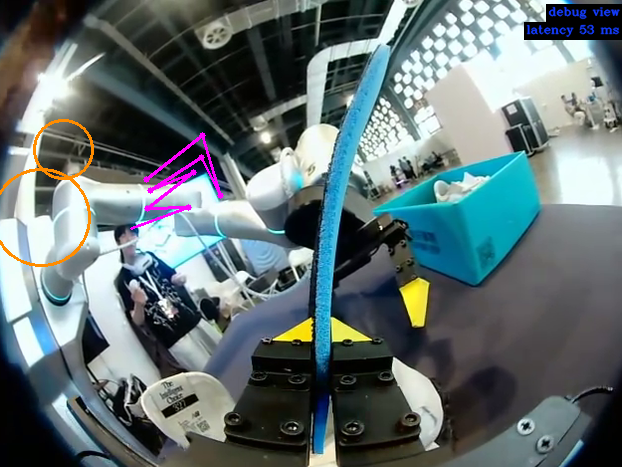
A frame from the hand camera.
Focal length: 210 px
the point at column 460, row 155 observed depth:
14.3 feet
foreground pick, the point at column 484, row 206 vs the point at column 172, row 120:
the point at column 484, row 206
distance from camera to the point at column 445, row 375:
0.5 feet
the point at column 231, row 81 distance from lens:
13.3 feet
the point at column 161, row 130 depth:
12.7 feet
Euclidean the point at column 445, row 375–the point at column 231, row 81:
19.9 feet
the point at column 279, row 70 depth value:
14.1 feet
